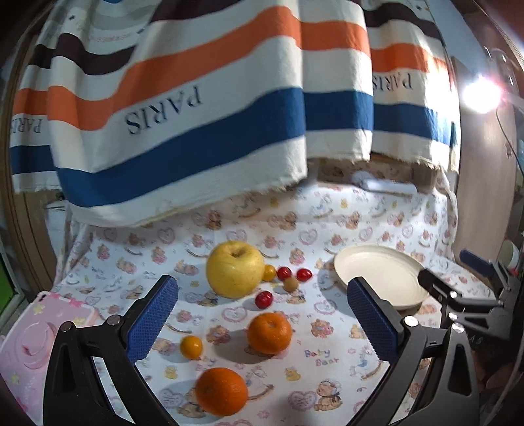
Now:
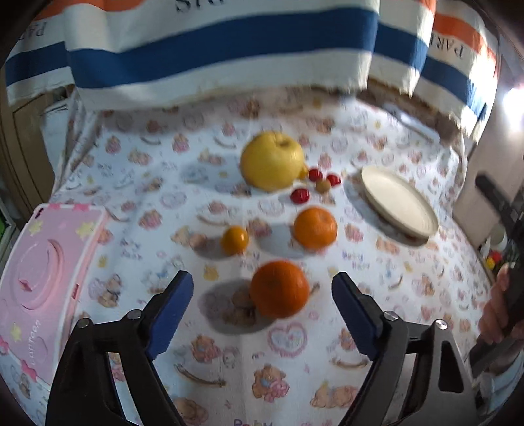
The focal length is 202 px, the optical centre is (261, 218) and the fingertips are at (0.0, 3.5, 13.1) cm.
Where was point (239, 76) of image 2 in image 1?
[188, 195]
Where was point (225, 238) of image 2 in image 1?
[181, 345]
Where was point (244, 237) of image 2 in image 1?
[198, 345]
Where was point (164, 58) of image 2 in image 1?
[127, 182]
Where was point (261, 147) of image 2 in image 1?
[216, 260]
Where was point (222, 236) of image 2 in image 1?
[180, 344]
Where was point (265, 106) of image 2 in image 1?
[225, 215]
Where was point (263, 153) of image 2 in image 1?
[217, 265]
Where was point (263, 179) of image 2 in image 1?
[224, 288]
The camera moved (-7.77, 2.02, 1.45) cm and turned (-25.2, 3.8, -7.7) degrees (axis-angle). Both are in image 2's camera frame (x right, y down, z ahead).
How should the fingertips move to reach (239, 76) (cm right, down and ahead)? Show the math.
Same point in image 1: (188, 195)
Lens distortion: significant, but it mostly cancels in the depth
Corrected for the turn = (188, 195) rotated by (25.2, -3.8, 7.7) degrees = (169, 77)
Disparity in x = 169 - 239 = -70 px
Pixels from centre = 169 - 261 = -92 px
Depth = (focal length * move right - pixels from centre * move ahead) / disparity = (202 * (-7.77) - (-92) * 1.45) / (-70) = (-1569.54 - (-133.4)) / (-70) = -1436.14 / (-70) = 20.5 cm
Right of the camera ~ -2.6 cm
Down from the camera ~ -17.7 cm
From the fingertips = (right, down, depth) - fingertips = (-2.6, -17.7, 20.5) - (0.0, 3.5, 13.1) = (-2.6, -21.2, 7.4) cm
Between the fingers? no
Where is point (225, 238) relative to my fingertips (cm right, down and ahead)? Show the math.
Same point in image 1: (181, 345)
Lens distortion: too large to triangulate
Depth ~ 19.5 cm
Right of the camera = (x - centre x) * depth / focal length = (225 - 261) * 19.5 / 202 = -3.5 cm
Down from the camera = (y - centre y) * depth / focal length = (238 - 218) * 19.5 / 202 = 1.9 cm
From the fingertips = (right, down, depth) - fingertips = (-3.5, 1.9, 19.5) - (0.0, 3.5, 13.1) = (-3.5, -1.6, 6.4) cm
Between the fingers? no
